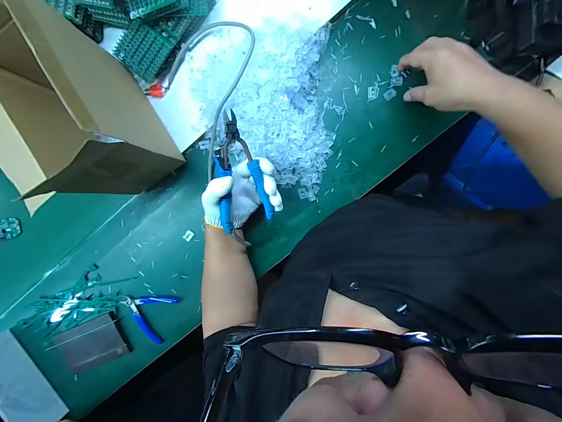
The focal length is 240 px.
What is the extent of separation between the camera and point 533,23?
39.3 cm

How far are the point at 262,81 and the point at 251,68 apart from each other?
27mm

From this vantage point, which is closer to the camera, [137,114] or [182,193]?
[137,114]

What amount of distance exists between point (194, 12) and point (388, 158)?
446 millimetres

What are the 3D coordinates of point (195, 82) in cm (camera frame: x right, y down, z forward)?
(-16.3, -24.3, 45.5)

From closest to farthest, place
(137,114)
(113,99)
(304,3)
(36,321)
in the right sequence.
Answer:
1. (113,99)
2. (137,114)
3. (304,3)
4. (36,321)

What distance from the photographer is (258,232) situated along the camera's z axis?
1.598ft

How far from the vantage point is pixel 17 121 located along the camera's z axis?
334 mm

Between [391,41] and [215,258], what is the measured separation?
0.524 m

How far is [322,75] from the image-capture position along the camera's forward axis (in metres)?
0.463

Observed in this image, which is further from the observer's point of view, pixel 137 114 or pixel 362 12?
pixel 362 12

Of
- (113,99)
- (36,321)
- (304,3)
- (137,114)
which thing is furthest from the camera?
(36,321)

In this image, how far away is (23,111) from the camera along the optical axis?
13.80 inches

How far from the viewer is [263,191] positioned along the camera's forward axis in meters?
0.398

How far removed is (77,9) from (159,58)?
0.166 metres

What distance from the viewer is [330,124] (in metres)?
0.470

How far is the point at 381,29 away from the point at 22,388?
994 mm

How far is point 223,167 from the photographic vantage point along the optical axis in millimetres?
372

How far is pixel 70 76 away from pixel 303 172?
36.0 centimetres

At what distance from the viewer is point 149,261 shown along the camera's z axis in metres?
0.507

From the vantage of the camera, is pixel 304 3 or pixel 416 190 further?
pixel 416 190

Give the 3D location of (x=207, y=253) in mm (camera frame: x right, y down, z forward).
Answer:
(-136, 80, 447)

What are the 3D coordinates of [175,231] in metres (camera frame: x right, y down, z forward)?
(-0.220, 0.043, 0.500)
